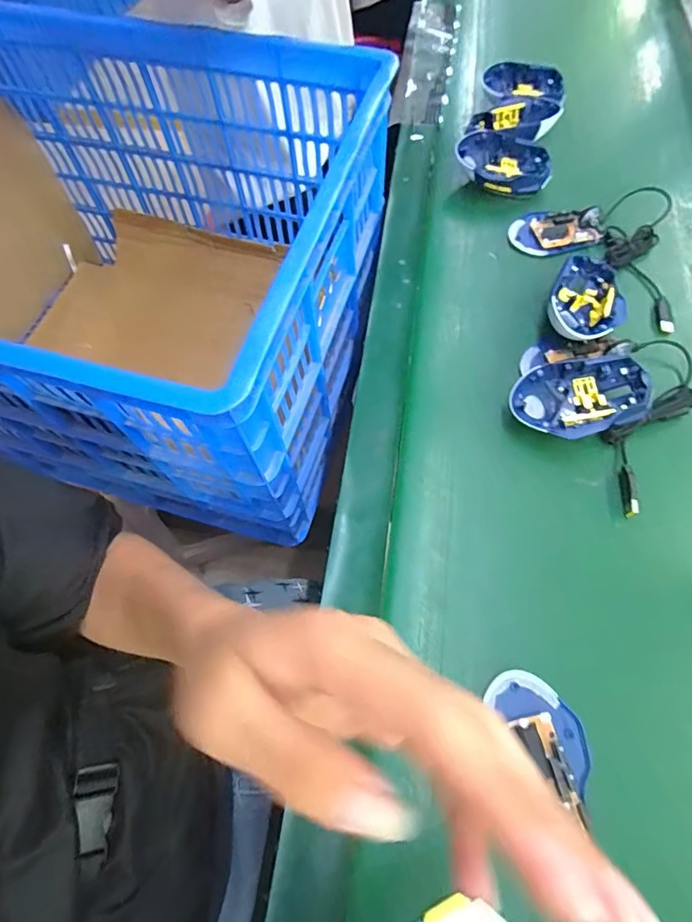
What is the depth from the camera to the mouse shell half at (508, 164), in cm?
58.7
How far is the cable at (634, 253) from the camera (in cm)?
52.4
